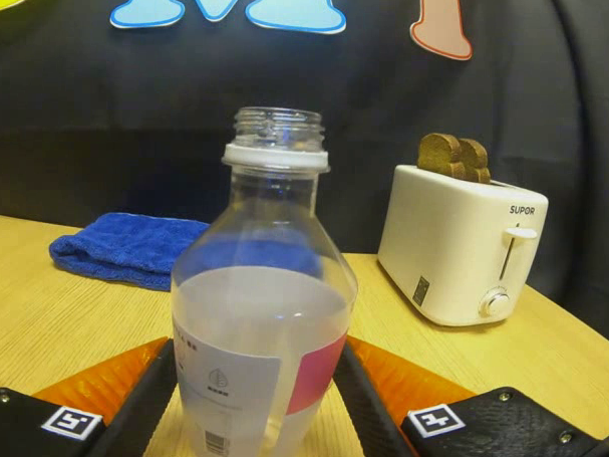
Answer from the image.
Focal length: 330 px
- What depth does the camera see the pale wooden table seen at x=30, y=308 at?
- roughly 0.212 m
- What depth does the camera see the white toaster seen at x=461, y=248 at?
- roughly 0.272 m
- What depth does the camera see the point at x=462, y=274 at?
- roughly 0.275 m
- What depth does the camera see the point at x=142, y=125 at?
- roughly 0.387 m
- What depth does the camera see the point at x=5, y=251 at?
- roughly 0.292 m
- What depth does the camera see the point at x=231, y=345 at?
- roughly 0.088 m
